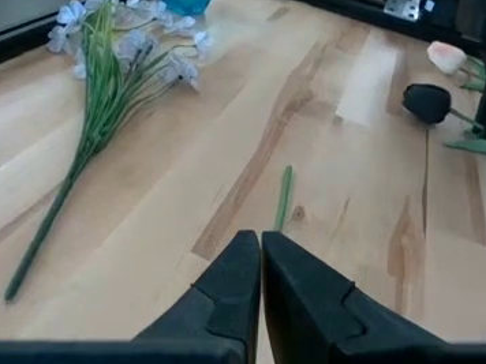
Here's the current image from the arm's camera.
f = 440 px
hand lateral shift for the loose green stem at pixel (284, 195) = Right: 3.3 centimetres.
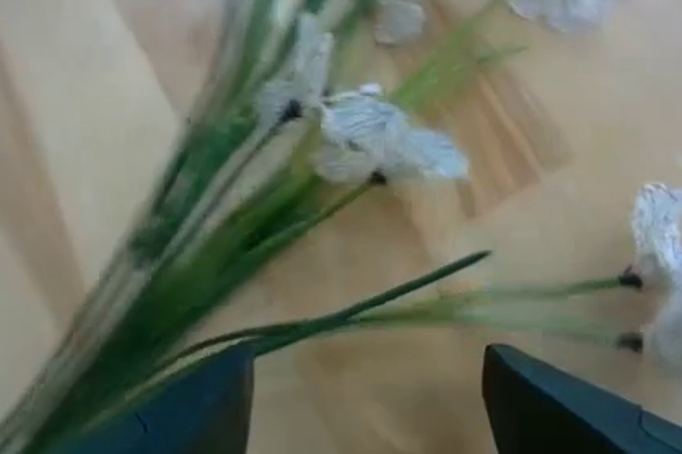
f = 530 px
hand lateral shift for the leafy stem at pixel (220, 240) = Left: 4.0 centimetres.
